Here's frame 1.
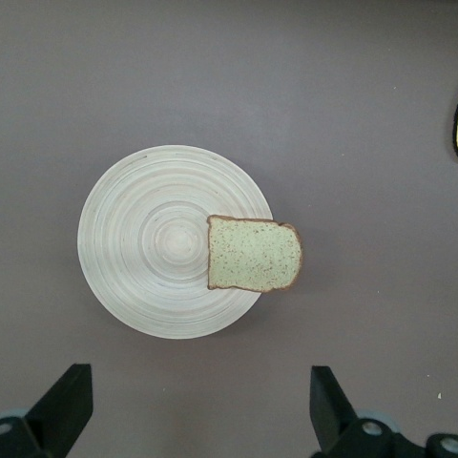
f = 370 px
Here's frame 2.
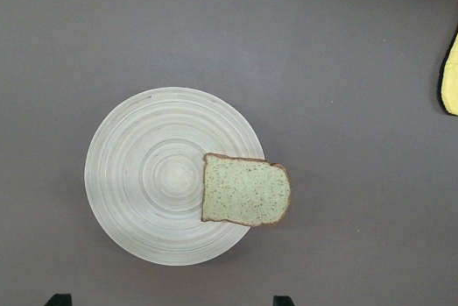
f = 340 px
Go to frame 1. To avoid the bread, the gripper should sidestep left.
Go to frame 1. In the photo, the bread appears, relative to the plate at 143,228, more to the right.
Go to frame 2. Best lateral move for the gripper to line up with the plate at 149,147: left.
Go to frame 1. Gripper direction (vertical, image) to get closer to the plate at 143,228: up.
